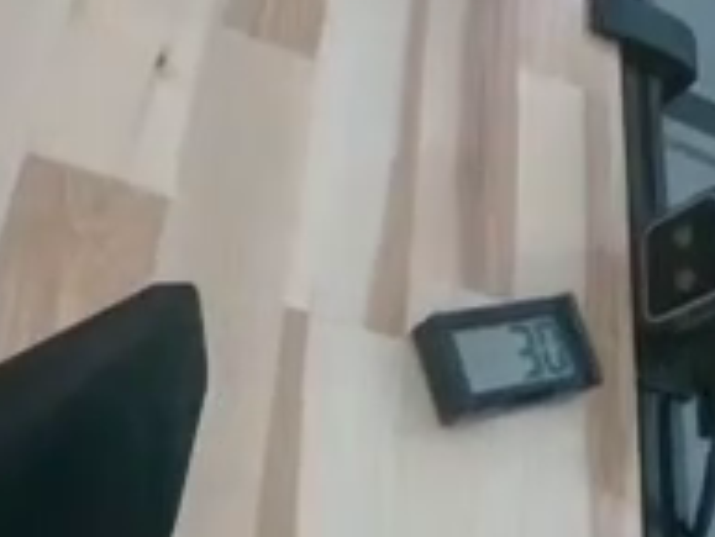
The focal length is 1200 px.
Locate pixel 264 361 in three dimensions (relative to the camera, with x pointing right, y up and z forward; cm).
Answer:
(-2.8, -2.8, 39.3)

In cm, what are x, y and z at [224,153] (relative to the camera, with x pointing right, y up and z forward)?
(-4.4, 4.0, 41.6)

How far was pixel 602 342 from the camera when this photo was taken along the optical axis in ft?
1.51

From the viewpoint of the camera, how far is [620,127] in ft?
1.69

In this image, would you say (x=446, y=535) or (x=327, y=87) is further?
(x=327, y=87)

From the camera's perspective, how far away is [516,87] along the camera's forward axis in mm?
494

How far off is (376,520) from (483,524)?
1.56 inches

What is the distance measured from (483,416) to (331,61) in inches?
5.68

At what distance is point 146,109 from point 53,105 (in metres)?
0.03

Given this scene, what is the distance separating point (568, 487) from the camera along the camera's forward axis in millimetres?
425

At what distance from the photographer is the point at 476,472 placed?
41.1 cm

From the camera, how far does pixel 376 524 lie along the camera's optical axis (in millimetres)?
387

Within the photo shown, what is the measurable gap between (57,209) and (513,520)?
17.9cm

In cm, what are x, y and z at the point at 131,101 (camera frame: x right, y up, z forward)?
(-7.4, 5.6, 40.8)

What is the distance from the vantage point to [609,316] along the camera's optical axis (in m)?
0.47

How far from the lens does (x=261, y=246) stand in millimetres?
408

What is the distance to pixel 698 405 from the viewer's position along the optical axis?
1.483ft

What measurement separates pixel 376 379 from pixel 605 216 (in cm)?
13.6

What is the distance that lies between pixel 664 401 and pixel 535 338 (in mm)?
68
